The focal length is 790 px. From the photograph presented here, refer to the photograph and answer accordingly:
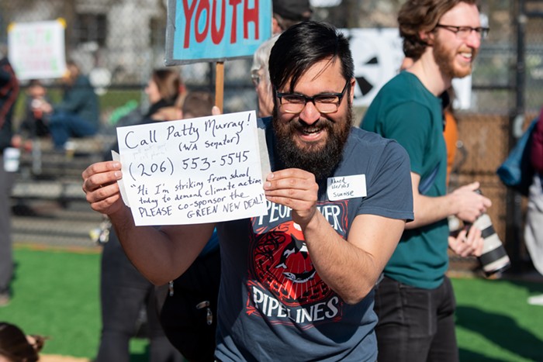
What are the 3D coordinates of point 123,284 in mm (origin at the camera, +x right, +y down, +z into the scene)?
(-795, 559, 4230)

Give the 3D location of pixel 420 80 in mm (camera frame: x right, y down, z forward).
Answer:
(629, -427, 3332)

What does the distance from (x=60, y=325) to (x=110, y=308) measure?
93.1 inches

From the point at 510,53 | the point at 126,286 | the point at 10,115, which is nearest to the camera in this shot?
the point at 126,286

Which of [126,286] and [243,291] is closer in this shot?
[243,291]

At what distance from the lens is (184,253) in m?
2.49

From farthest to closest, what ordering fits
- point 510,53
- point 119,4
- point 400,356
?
point 119,4 → point 510,53 → point 400,356

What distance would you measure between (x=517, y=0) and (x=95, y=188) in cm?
677

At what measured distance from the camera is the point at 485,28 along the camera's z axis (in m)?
3.57

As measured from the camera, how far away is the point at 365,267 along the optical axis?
2.24 meters

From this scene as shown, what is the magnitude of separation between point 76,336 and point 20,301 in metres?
1.33

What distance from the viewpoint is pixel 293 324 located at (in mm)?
2420

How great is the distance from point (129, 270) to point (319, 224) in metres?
2.33

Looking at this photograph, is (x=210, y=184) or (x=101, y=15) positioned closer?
(x=210, y=184)

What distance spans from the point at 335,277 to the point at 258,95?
3.86 ft

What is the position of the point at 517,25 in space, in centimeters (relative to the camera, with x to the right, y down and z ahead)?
(250, -158, 802)

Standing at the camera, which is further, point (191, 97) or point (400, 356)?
point (191, 97)

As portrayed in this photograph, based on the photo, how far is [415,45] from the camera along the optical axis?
11.2 ft

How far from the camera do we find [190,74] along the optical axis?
40.1 feet

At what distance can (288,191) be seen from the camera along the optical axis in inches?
80.7

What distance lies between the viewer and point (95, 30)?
18609 mm

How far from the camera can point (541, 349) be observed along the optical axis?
19.0 ft

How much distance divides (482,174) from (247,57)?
562 centimetres
